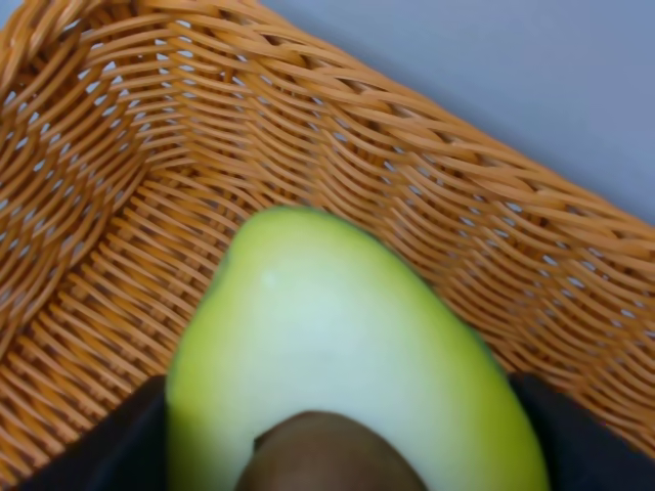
[request] Guess how far the spot at (532, 92) is from the lens.
A. 0.05 m B. 0.29 m C. 0.09 m D. 0.17 m
[reply] D
[request] Guess how far the spot at (360, 164) is from the lens.
A. 0.27 m B. 0.17 m C. 0.42 m D. 0.11 m
[reply] B
[request] Guess how far the spot at (513, 72) is from the lens.
A. 0.16 m B. 1.31 m C. 0.66 m D. 0.33 m
[reply] A
[request] Guess how far the spot at (527, 133) is from the lens.
A. 0.04 m B. 0.09 m C. 0.18 m
[reply] C
[request] Guess how far the spot at (635, 471) is from the lens.
A. 0.44 m B. 0.20 m C. 0.09 m
[reply] C
[request] Guess how far the spot at (194, 148) is from the lens.
A. 0.21 m B. 0.12 m
[reply] A
[request] Distance from the spot at (532, 92) to the spot at (635, 471)?
A. 0.05 m B. 0.10 m C. 0.23 m
[reply] B
